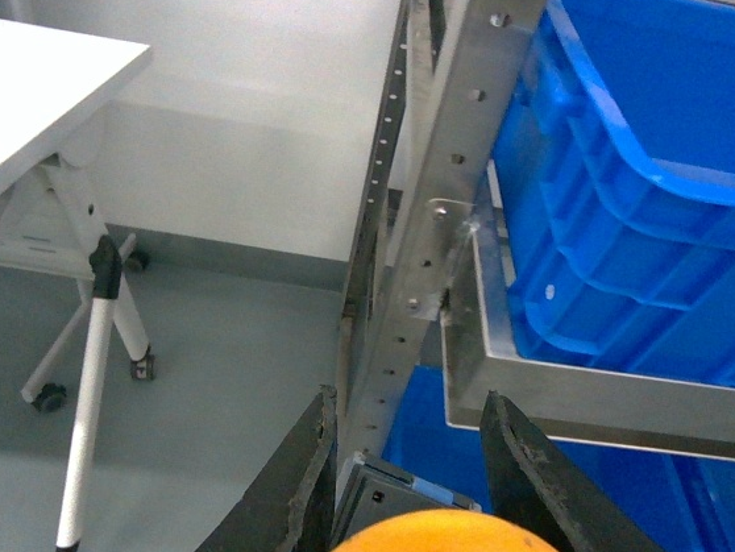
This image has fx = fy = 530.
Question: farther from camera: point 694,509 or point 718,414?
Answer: Probably point 694,509.

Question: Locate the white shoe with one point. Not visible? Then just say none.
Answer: none

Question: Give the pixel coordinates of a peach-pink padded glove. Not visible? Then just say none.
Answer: none

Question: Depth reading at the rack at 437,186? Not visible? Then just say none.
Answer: Roughly 41.8 centimeters from the viewpoint.

